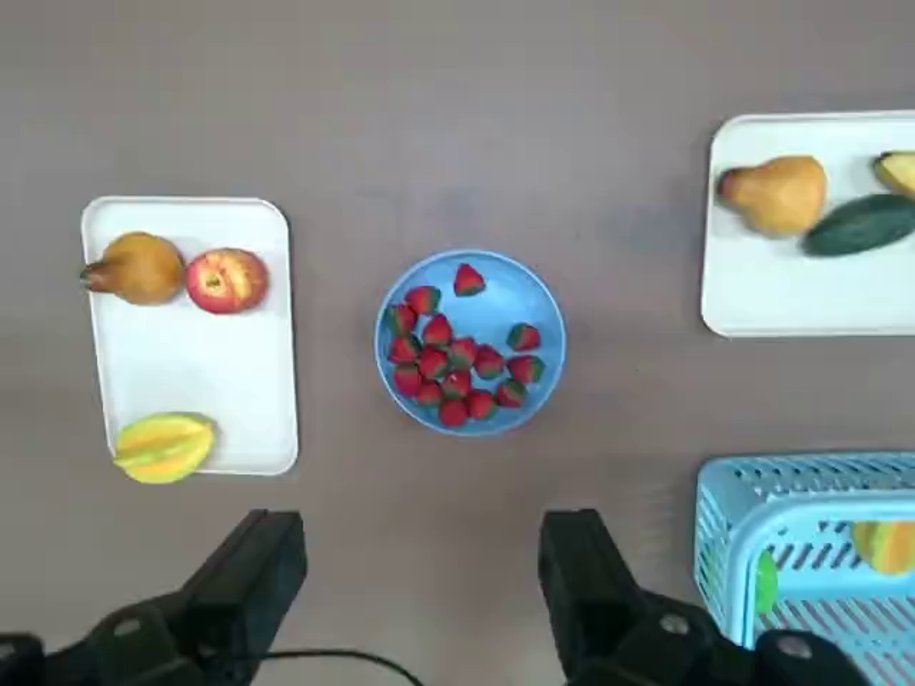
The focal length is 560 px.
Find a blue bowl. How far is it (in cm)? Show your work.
Position in the image: (513, 293)
Edge pixels: (375, 343), (565, 343)
Apparent span = 565 − 375 = 190 px
Actual span ≈ 19.9 cm
Depth = focal length × actual span ÷ apparent span = 560 × 19.9 ÷ 190 = 58.7 cm
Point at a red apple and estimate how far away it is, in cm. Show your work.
Position in the image: (226, 282)
Edge pixels: (188, 281), (269, 281)
Apparent span = 269 − 188 = 81 px
Actual span ≈ 7.7 cm
Depth = focal length × actual span ÷ apparent span = 560 × 7.7 ÷ 81 = 53.2 cm
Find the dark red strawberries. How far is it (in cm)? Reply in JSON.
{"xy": [455, 366], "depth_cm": 58.4}
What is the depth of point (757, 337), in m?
0.591
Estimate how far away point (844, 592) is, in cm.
63.9
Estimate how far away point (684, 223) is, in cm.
56.8
